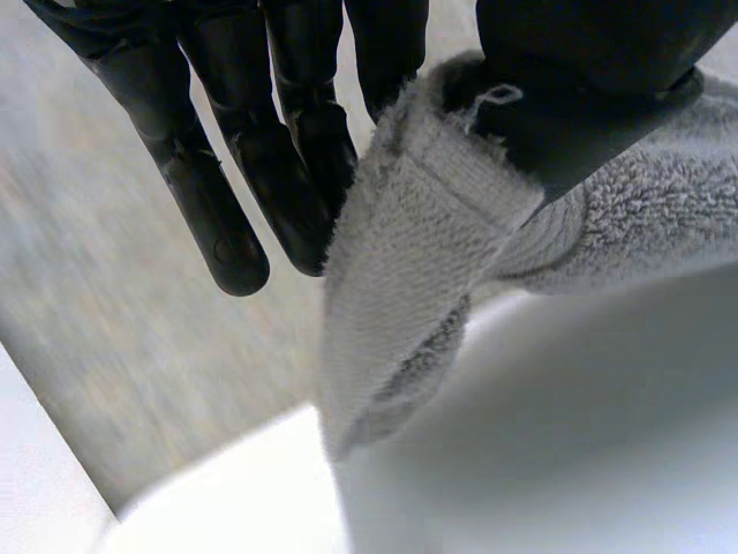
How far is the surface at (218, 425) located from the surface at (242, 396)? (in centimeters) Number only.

4.6

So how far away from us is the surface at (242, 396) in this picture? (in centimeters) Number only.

56.9

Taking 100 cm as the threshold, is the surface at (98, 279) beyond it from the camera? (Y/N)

N.

